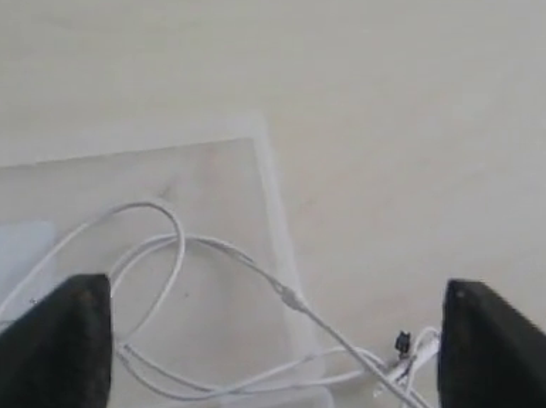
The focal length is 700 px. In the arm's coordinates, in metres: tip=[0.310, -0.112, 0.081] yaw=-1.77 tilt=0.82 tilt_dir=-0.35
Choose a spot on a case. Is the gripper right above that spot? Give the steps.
Case: pixel (226, 189)
Where the gripper would land: (227, 395)
Offset right in the image ≈ -0.003 m
Offset up in the image ≈ 0.070 m
Image right, in the arm's axes = (cos(yaw), sin(yaw)) = (cos(-1.77), sin(-1.77)) = (-0.198, -0.980)
Image up, in the arm's axes = (-sin(yaw), cos(yaw)) = (0.980, -0.198)
Move = offset right × image right + offset up × image up = -0.003 × (-0.198, -0.980) + 0.070 × (0.980, -0.198) = (0.069, -0.011) m
New position = tip + move = (0.310, -0.112) + (0.069, -0.011) = (0.379, -0.123) m
Length of the move = √(0.069² + (-0.011)²) = 0.070 m
Lined up (within 0.02 m)? 0.070 ≥ 0.02, so no
